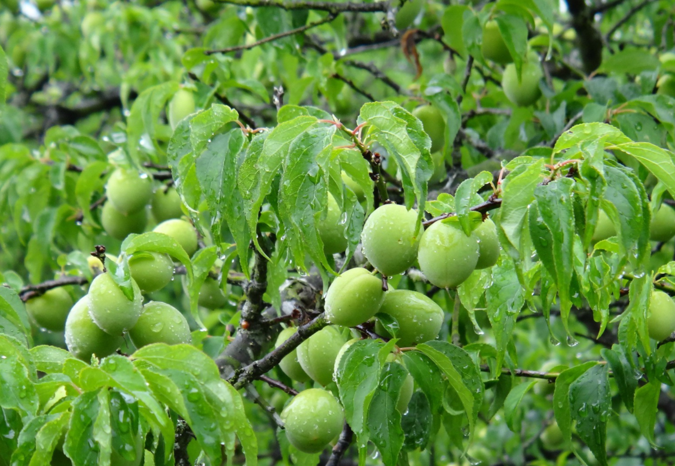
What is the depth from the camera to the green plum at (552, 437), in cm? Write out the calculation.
Edges: (551, 422), (563, 448)
True size parallel to the image plane ≈ 2.8 cm
Size in the image = √((563 - 551)² + (448 - 422)²) = 29 px
Focal length ≈ 2600 px
Distance = focal length · true size / size in the image = 2600 · 2.8 / 29 = 251.0 cm
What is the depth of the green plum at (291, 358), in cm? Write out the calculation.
Edges: (286, 327), (301, 383)
True size parallel to the image plane ≈ 3.3 cm
Size in the image = √((301 - 286)² + (383 - 327)²) = 58 px
Distance = focal length · true size / size in the image = 2600 · 3.3 / 58 = 147.9 cm
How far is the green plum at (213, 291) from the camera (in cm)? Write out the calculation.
Edges: (212, 277), (212, 310)
True size parallel to the image plane ≈ 2.0 cm
Size in the image = 310 - 277 = 33 px
Distance = focal length · true size / size in the image = 2600 · 2.0 / 33 = 157.6 cm
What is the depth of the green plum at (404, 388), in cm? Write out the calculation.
Edges: (391, 352), (405, 412)
True size parallel to the image plane ≈ 3.4 cm
Size in the image = √((405 - 391)² + (412 - 352)²) = 62 px
Distance = focal length · true size / size in the image = 2600 · 3.4 / 62 = 142.6 cm
